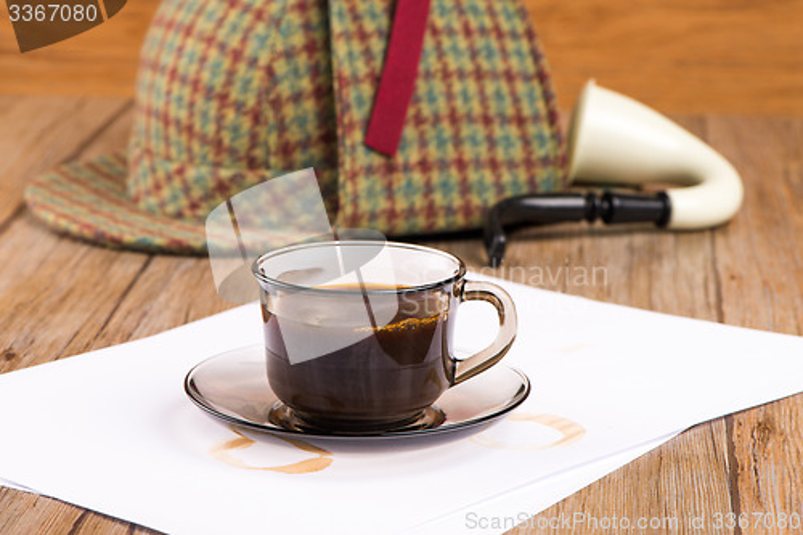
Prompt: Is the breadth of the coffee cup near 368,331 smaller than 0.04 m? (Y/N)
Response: N

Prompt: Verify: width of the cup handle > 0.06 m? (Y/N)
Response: N

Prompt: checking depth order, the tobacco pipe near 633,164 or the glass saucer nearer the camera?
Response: the glass saucer

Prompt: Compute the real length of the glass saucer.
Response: 0.134 m

